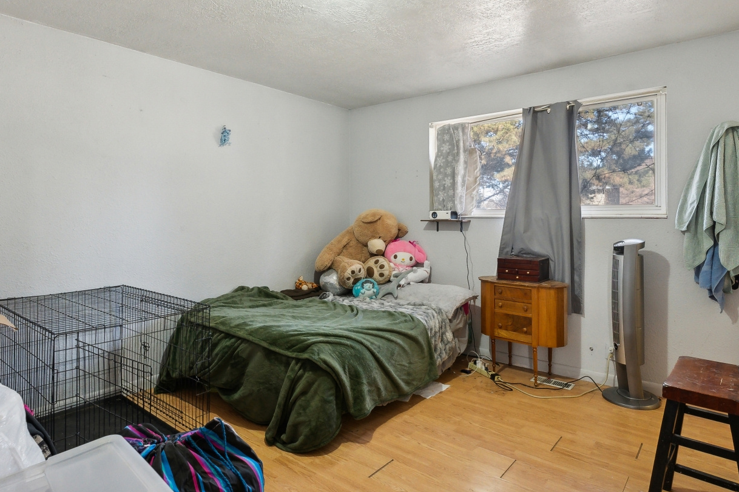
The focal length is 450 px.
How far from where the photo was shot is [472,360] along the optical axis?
3.79 metres

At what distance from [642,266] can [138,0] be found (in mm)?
3458

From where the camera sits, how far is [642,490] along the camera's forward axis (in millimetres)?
2104

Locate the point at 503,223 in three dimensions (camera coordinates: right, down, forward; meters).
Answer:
(1.08, -0.19, 3.70)

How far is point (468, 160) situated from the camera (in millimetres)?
3955

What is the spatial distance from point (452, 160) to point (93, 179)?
9.09 ft

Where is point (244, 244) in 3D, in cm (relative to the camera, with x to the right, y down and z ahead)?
(-105, -2, 379)

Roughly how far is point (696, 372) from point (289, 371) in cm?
185

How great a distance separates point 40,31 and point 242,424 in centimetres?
260

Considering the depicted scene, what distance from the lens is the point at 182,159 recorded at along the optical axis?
3.31 meters

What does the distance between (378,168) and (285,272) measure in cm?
138

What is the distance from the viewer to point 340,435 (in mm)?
2577

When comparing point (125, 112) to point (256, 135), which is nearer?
point (125, 112)

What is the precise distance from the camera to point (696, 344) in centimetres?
299

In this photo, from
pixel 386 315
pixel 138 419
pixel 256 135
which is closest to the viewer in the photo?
pixel 138 419

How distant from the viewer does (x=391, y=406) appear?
116 inches

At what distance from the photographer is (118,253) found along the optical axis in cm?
303

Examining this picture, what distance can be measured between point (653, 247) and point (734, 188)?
592mm

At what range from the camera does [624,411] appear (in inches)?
114

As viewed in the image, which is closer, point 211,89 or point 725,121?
point 725,121

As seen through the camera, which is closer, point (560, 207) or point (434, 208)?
point (560, 207)

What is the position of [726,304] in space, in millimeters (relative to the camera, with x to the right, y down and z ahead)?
(2193, 350, 2868)

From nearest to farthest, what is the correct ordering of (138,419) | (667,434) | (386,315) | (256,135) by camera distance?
(667,434), (138,419), (386,315), (256,135)
